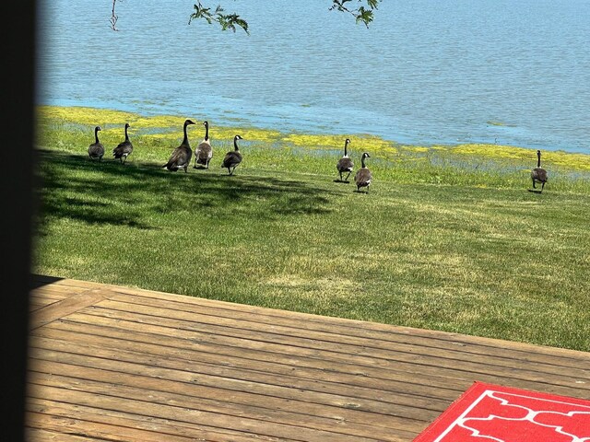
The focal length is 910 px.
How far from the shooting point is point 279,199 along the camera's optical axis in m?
15.9

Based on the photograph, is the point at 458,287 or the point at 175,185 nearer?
the point at 458,287

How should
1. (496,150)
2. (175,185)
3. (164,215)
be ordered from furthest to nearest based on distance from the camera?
1. (496,150)
2. (175,185)
3. (164,215)

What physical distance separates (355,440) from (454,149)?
29.0 metres

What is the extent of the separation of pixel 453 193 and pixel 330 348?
14.9 m

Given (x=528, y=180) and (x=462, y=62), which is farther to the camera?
(x=462, y=62)

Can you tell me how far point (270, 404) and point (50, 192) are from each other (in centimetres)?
1028

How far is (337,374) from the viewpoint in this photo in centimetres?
564

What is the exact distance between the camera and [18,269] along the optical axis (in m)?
1.33

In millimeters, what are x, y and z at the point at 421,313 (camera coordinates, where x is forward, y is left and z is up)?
(8867, -1229, -898)

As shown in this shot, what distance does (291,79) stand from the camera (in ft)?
171

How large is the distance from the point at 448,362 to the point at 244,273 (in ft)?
15.0

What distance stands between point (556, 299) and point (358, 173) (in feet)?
32.7

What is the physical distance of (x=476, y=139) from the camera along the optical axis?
118 ft

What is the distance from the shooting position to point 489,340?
21.8 ft

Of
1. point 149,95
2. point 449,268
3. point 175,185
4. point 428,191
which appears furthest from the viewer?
point 149,95

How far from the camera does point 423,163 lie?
2933 centimetres

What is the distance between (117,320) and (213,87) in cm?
4292

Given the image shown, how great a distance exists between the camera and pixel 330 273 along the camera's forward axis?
10562mm

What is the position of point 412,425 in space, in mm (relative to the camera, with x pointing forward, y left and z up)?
(4754, -611, -1066)

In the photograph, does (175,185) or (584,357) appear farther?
(175,185)

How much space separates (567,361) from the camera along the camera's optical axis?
20.2ft

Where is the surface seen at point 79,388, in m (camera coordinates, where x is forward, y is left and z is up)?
(5.09, 1.20, -0.93)
